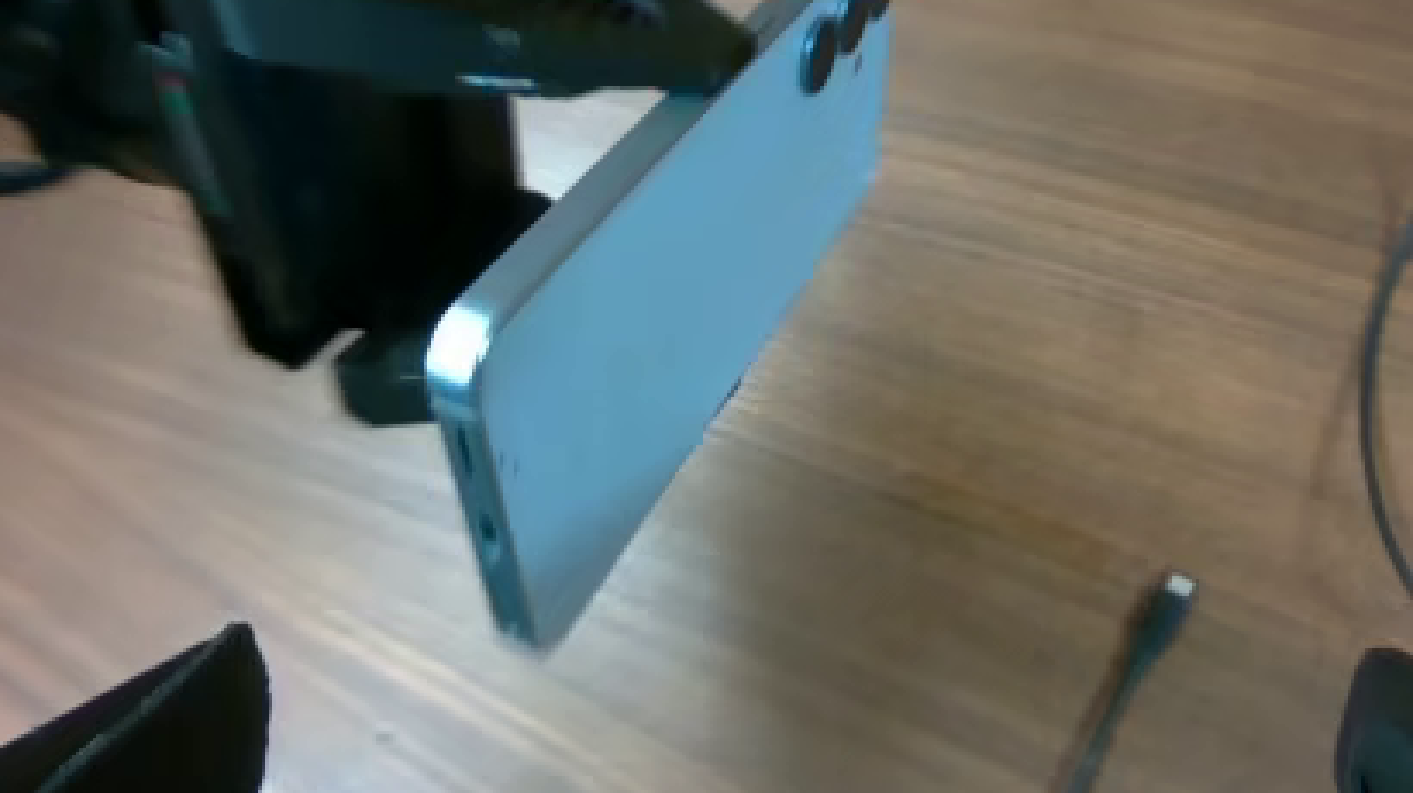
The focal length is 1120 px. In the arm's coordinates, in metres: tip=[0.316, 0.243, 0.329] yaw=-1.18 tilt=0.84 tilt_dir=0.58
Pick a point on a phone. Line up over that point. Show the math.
Phone: at (601, 332)
Where the gripper would land: (995, 741)
Offset right in the picture ≈ -0.039 m
Offset up in the picture ≈ 0.052 m
Picture right, in the arm's axes = (cos(yaw), sin(yaw)) = (cos(-1.18), sin(-1.18)) = (0.381, -0.925)
Picture up, in the arm's axes = (-sin(yaw), cos(yaw)) = (0.925, 0.381)
Move = offset right * picture right + offset up * picture up = -0.039 * (0.381, -0.925) + 0.052 * (0.925, 0.381) = (0.033, 0.056) m
Goal = tip + move = (0.316, 0.243) + (0.033, 0.056) = (0.349, 0.299) m
Length of the move = sqrt(0.033^2 + 0.056^2) = 0.065 m
Lined up already (within 0.02 m)? 0.065 >= 0.02, so no
